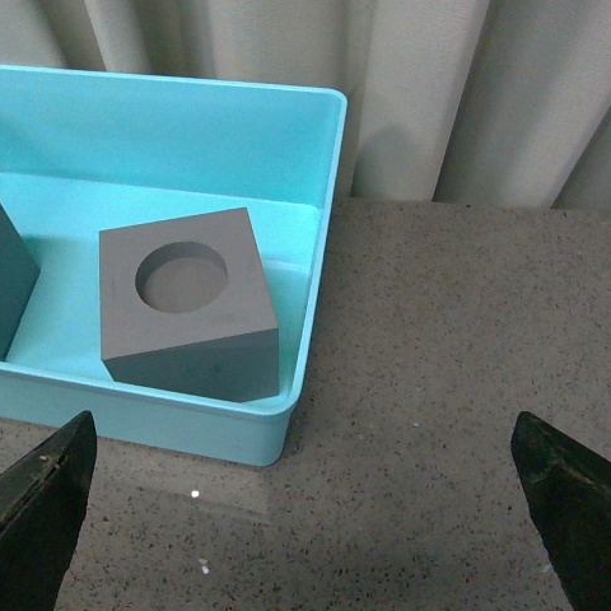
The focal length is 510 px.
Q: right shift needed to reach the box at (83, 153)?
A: No
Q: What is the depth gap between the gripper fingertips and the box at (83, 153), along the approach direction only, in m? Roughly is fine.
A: 0.35 m
